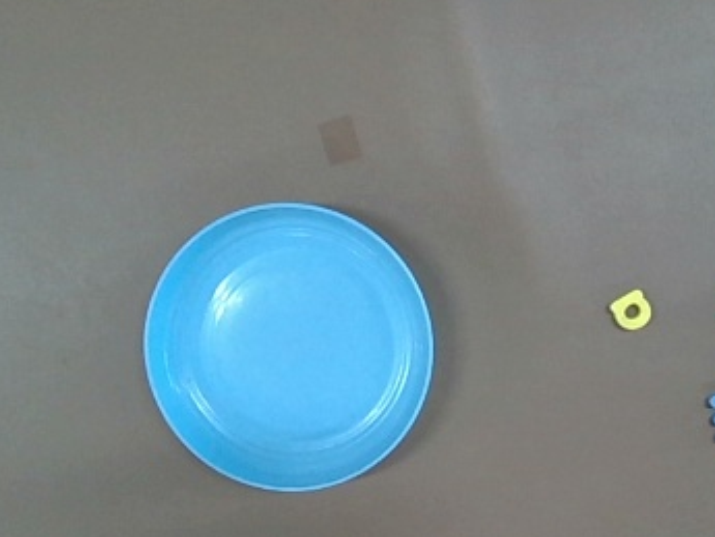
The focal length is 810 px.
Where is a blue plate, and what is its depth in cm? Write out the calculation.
Pixel: (289, 334)
Edge pixels: (146, 347), (432, 347)
Span in pixels = 432 − 146 = 286 px
Physical span ≈ 19.6 cm
Distance = focal length × physical span / span in pixels = 810 × 19.6 / 286 = 55.5 cm
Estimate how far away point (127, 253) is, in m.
0.567
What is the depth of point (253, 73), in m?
0.552
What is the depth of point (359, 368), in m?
0.567
